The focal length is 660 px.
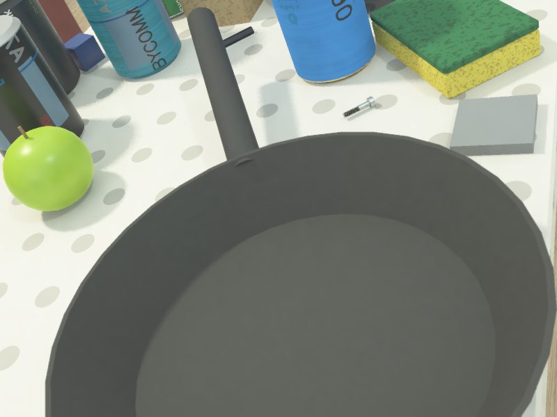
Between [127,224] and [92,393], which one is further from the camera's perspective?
[127,224]

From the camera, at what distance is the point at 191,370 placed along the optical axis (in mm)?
345

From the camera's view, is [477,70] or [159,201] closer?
[159,201]

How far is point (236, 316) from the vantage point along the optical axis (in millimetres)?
362

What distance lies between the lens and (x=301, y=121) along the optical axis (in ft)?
1.595

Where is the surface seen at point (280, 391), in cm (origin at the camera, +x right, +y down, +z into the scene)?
(0.1, 8.9, 31.8)

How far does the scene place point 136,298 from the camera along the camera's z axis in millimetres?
374

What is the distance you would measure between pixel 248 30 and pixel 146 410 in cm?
38.8

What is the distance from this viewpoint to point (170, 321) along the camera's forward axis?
375 mm

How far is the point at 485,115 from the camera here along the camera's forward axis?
41.2 centimetres

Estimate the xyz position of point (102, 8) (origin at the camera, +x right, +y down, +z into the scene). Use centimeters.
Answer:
(-15.2, -17.3, 56.9)

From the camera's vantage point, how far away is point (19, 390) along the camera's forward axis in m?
0.379

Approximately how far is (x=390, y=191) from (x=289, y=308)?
3.47 inches

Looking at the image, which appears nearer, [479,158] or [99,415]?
[99,415]

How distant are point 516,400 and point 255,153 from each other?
21.3 centimetres

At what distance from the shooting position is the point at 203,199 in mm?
398

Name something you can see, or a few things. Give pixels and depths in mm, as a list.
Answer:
- cube (84, 51): 666 mm
- tile (495, 126): 402 mm
- sponge (457, 39): 450 mm
- bolt (361, 107): 467 mm

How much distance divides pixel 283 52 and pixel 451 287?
0.309m
